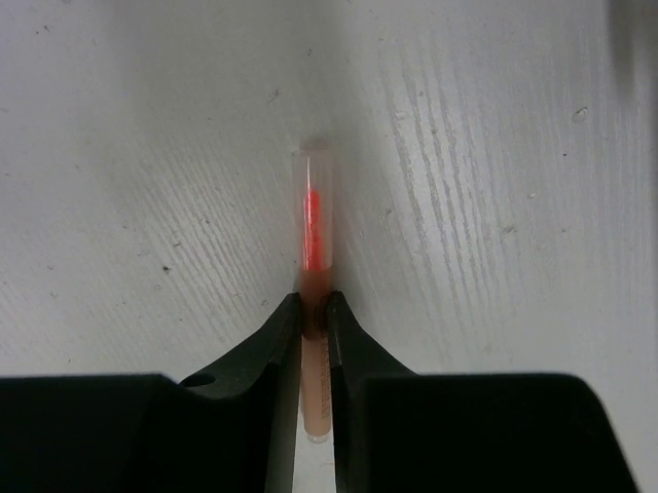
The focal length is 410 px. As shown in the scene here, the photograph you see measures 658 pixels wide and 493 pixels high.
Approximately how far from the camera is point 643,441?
0.579ft

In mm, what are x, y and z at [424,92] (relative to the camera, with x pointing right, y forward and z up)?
(28, 122, 47)

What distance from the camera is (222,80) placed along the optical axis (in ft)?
0.399

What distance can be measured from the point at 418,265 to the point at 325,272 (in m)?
0.033

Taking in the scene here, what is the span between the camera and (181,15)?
115 mm

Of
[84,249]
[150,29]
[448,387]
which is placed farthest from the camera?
[84,249]

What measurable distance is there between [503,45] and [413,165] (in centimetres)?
4.2

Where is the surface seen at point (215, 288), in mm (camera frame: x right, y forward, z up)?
(-43, 150, -14)

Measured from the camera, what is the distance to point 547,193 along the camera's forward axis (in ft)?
0.437

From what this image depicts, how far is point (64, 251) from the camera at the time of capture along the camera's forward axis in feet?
0.477

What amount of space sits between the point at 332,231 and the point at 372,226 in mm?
14

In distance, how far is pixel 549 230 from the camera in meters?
0.139

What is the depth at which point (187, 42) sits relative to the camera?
118mm

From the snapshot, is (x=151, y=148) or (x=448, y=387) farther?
(x=151, y=148)

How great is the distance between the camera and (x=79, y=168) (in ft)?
0.437

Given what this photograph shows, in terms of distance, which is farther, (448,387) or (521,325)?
(521,325)

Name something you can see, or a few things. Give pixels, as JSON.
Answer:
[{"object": "clear cap", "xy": [314, 221]}]

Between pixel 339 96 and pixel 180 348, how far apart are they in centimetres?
11.3
